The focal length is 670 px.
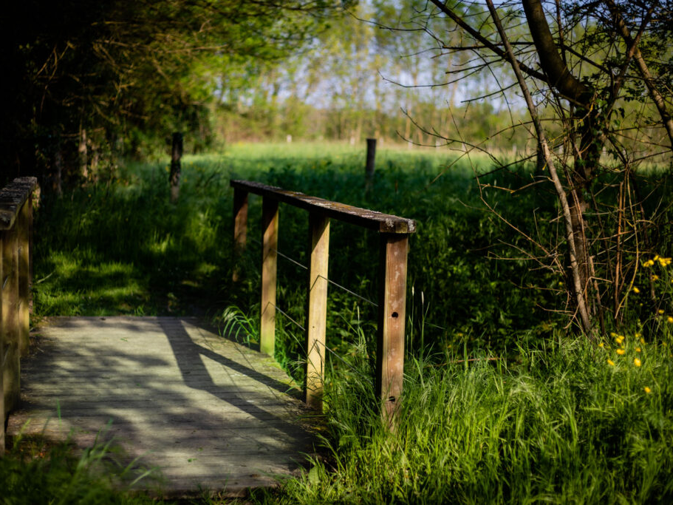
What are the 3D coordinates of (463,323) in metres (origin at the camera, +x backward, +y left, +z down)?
(-5.98, -1.14, 0.63)

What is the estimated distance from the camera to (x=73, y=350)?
4.63 metres

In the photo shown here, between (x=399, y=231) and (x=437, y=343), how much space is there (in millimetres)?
3121

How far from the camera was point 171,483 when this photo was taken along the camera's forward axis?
2879mm

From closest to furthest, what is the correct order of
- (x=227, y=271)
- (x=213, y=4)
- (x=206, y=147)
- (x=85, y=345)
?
(x=85, y=345) < (x=227, y=271) < (x=213, y=4) < (x=206, y=147)

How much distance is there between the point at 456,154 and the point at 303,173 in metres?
11.4

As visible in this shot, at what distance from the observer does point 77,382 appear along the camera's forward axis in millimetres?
4002

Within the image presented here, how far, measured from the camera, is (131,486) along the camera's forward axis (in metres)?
2.82

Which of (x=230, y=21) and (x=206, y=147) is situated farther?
(x=206, y=147)

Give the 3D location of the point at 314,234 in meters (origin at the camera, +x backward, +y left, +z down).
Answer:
(-3.75, 0.12, -0.10)

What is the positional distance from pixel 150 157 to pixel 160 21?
923 centimetres

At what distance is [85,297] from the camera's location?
6561 mm

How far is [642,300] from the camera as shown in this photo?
498 cm

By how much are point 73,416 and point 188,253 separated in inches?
176

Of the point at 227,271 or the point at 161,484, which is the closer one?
the point at 161,484

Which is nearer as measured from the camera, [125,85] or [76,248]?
[76,248]

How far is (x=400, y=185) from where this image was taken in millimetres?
9550

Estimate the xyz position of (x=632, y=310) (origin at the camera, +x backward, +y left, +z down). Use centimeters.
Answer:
(-466, -206, 41)

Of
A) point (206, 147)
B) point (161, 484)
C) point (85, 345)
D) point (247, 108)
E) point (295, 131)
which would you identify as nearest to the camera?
point (161, 484)

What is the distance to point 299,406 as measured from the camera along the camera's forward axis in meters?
3.81

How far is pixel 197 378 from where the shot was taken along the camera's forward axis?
13.7 ft

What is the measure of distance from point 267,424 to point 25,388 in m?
1.46

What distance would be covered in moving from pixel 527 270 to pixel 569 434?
11.3 feet
